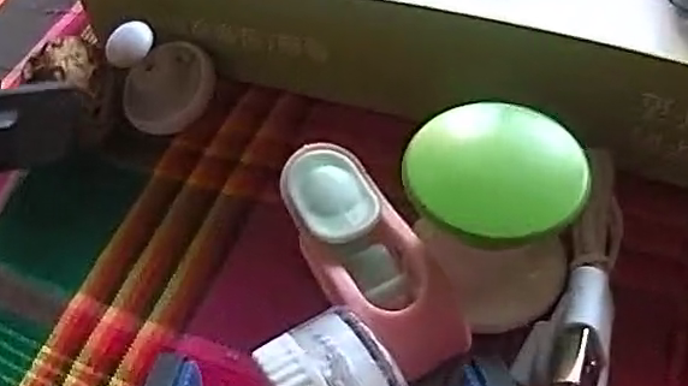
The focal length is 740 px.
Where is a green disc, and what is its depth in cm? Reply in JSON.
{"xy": [497, 171], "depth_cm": 12.4}
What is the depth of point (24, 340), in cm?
15.3
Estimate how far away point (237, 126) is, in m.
0.185
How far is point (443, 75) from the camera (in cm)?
15.8
